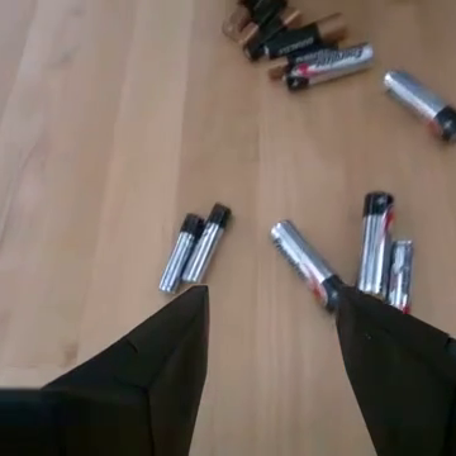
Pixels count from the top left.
1. If the gripper were to line up with the silver-and-black battery at pixel (191, 229), would it shift left or right?
left
2. Which side would I find the thin dark battery at pixel (447, 122) on relative to my fingers, left or right?
right
3. Teleop check — nudging the hand 30 centimetres forward, would it still be short of the thin dark battery at pixel (447, 122)? (Y/N)
N
4. how far forward along the gripper's axis is the silver-and-black battery at pixel (191, 229) relative to the finger tips
In cm, please. Spell it out.
ten centimetres
